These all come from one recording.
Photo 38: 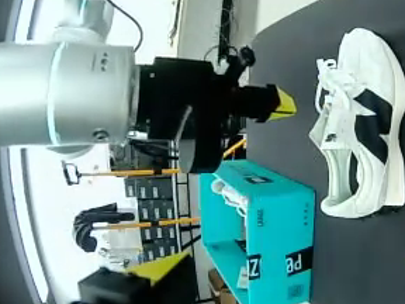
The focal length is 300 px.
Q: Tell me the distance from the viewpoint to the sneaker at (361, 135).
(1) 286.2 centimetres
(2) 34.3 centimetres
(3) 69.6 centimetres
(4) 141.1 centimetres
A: 2
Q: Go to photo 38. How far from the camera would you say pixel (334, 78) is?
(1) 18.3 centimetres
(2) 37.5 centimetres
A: 2
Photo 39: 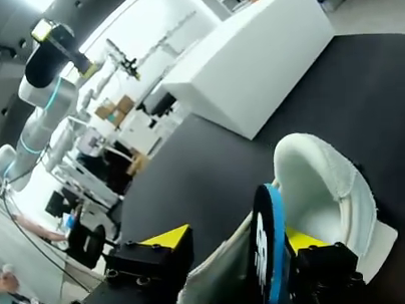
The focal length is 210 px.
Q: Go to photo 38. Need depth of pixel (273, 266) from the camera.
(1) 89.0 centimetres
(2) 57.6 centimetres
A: 2
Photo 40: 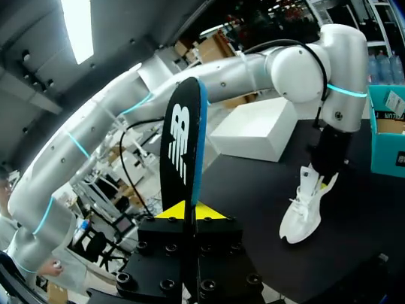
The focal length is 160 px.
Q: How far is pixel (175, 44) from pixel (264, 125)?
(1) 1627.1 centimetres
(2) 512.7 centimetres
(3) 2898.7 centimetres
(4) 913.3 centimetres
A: 2
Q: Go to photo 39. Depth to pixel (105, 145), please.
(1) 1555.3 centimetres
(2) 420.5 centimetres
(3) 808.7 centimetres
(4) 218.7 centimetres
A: 2
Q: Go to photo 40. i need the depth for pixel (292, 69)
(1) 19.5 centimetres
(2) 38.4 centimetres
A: 1
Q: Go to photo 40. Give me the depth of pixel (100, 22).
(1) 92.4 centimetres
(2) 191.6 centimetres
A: 2
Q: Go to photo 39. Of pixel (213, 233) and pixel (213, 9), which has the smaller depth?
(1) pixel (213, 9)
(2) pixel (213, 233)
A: 2
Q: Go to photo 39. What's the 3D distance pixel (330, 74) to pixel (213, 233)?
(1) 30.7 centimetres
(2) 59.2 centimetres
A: 1
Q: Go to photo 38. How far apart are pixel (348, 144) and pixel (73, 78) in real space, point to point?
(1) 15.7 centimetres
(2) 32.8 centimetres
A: 2
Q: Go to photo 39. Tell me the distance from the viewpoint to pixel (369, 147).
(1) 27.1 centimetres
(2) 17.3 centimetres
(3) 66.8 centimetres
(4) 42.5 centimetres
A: 2
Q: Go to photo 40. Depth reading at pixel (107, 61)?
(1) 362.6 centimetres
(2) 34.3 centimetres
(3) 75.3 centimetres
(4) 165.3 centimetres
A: 1
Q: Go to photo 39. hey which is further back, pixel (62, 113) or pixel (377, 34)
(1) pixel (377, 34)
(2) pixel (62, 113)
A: 2
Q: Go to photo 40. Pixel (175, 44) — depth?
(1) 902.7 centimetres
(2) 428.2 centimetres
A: 2
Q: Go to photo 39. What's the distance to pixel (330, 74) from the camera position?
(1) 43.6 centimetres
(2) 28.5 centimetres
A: 2
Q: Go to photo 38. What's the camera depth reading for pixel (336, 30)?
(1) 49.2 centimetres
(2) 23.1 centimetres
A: 1
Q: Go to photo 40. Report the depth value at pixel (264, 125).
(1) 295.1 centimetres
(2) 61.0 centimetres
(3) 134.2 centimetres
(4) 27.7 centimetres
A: 2
